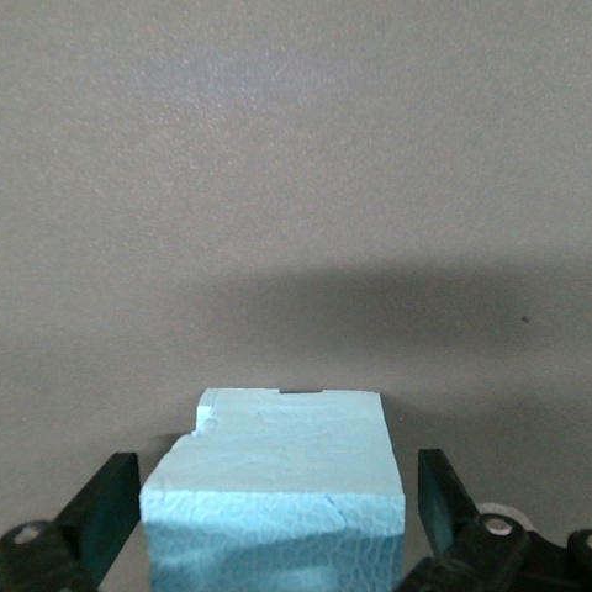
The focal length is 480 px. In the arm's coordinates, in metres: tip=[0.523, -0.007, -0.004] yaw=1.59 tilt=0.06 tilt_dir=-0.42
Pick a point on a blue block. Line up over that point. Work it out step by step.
Blue block: pixel (276, 495)
Where the gripper would land: (280, 482)
Error right in the picture ~ 0.006 m
Error up in the picture ~ 0.029 m, ignoring height (the point only appears below the landing spot because of the viewpoint)
Picture right, in the arm's axes = (cos(yaw), sin(yaw)) = (cos(1.59), sin(1.59)) = (-0.019, 1.000)
Picture up, in the arm's axes = (-sin(yaw), cos(yaw)) = (-1.000, -0.019)
Move = error right * picture right + error up * picture up = 0.006 * (-0.019, 1.000) + 0.029 * (-1.000, -0.019) = (-0.029, 0.005) m
Target = tip + move = (0.523, -0.007) + (-0.029, 0.005) = (0.494, -0.002) m
Length of the move = sqrt((-0.029)**2 + 0.005**2) = 0.029 m
Lined up before moving (within 0.02 m)? 0.029 >= 0.02, so no
